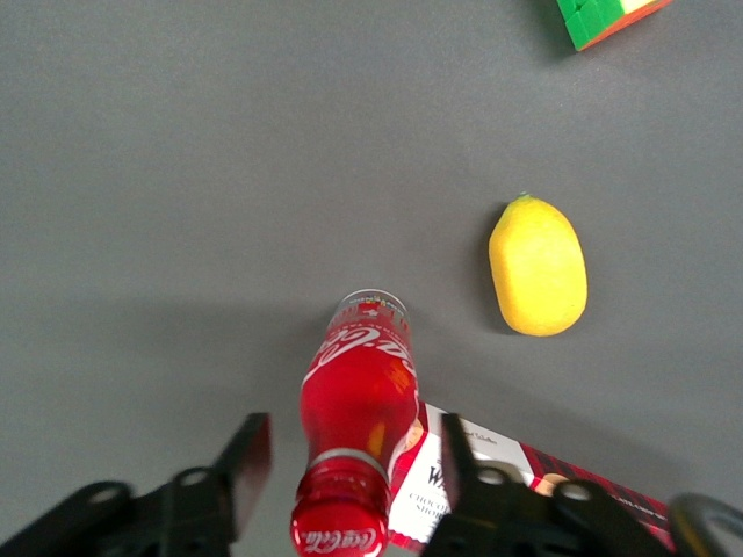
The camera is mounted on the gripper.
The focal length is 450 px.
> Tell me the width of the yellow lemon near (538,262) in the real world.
~5.0 centimetres
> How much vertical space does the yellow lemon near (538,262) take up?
~4.7 centimetres
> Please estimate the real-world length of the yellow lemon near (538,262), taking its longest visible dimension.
~8.3 centimetres
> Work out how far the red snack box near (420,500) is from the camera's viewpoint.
~28.1 centimetres
